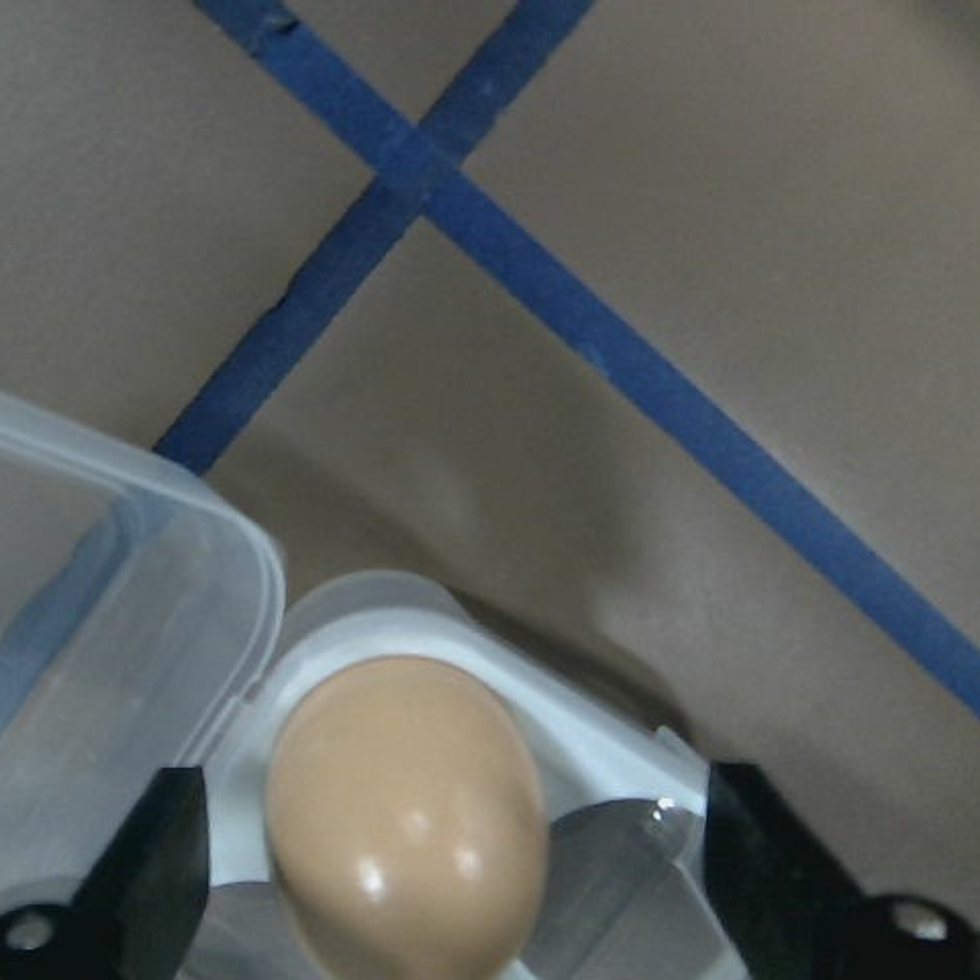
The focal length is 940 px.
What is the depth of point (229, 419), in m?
0.17
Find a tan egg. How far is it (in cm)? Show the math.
Position in the image: (405, 797)
Opposite edges: (268, 817), (546, 817)
Apparent size = 546 − 268 = 278 px
True size ≈ 4.0 cm
Distance from the camera = focal length × true size / apparent size = 940 × 4.0 / 278 = 13.5 cm
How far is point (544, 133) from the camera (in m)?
0.16
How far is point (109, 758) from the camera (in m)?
0.18
